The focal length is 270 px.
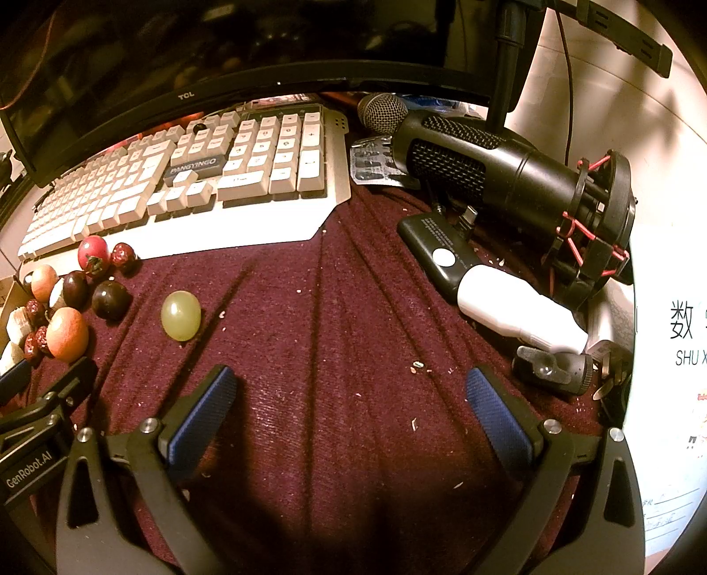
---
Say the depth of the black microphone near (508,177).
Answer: The distance from the camera to the black microphone near (508,177) is 11.3 cm.
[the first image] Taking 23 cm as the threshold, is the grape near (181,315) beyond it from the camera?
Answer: no
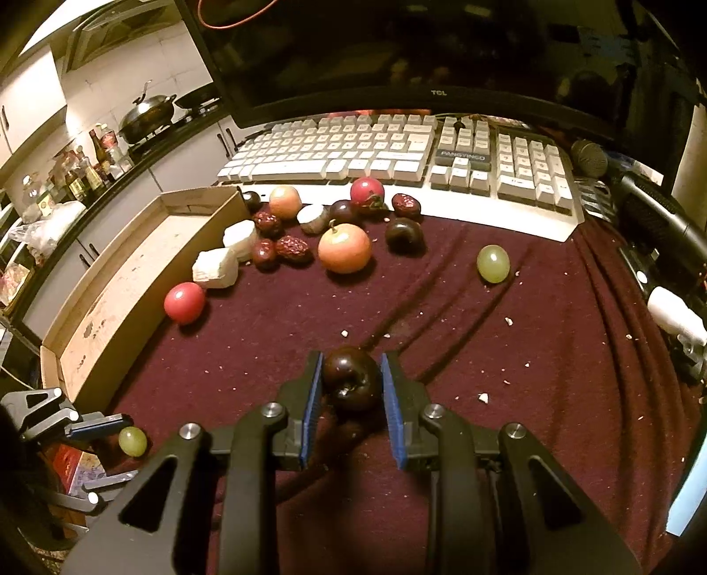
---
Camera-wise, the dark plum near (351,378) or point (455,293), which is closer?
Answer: Of the two, the dark plum near (351,378) and point (455,293), the one nearest the camera is the dark plum near (351,378).
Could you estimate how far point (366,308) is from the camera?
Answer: Measured from the camera, point (366,308) is 16.9 cm away.
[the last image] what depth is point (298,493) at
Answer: Along the camera's viewing axis, point (298,493) is 10.4 cm out.
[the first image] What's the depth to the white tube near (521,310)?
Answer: Seen from the camera, the white tube near (521,310) lies at a depth of 9.4 cm.
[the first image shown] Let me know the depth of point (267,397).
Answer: From the lens, point (267,397) is about 10.6 cm away.
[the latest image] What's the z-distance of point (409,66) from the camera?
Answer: The image puts point (409,66) at a depth of 23.7 cm.
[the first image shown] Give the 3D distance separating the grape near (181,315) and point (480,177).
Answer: As the crow flies, the grape near (181,315) to point (480,177) is 16.7 cm.
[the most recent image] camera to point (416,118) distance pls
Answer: Measured from the camera, point (416,118) is 27.0 cm away.
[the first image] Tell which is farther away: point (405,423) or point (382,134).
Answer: For point (405,423) versus point (382,134), the deeper object is point (382,134).
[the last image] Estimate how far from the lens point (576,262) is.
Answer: The distance from the camera to point (576,262) is 15.4 cm.
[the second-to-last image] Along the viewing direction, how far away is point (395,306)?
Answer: The camera's distance to point (395,306) comes out to 12.8 cm.
